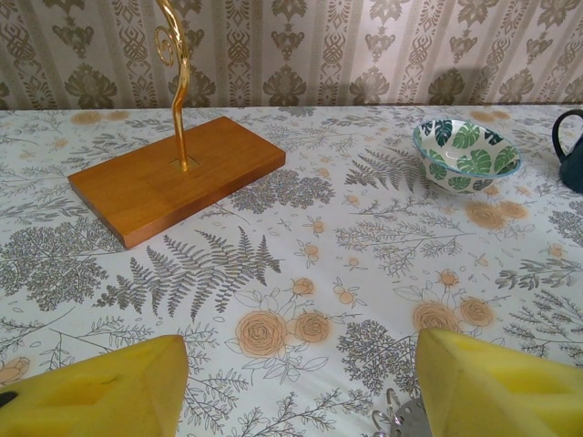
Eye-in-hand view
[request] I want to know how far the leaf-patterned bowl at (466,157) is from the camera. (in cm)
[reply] 45.8 centimeters.
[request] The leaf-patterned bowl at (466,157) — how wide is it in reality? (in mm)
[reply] 116 millimeters.
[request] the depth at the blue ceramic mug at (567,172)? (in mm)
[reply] 456 millimeters.
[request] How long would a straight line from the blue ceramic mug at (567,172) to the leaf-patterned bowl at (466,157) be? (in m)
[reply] 0.134 meters.
